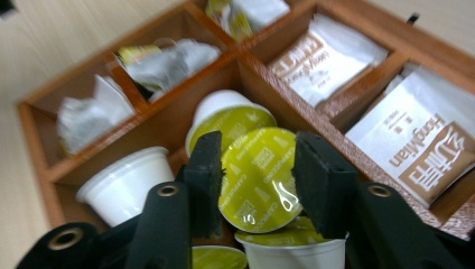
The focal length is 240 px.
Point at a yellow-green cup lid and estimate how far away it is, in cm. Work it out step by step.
Pixel: (259, 205)
Edges: (252, 131), (263, 233)
Size in pixels = sqrt((263 - 252)**2 + (233 - 131)**2) = 103 px
Physical size ~ 4.6 cm
Depth = focal length * physical size / size in pixels = 240 * 4.6 / 103 = 10.7 cm
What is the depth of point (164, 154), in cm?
14.1
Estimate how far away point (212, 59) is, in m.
0.150
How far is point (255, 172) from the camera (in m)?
0.112
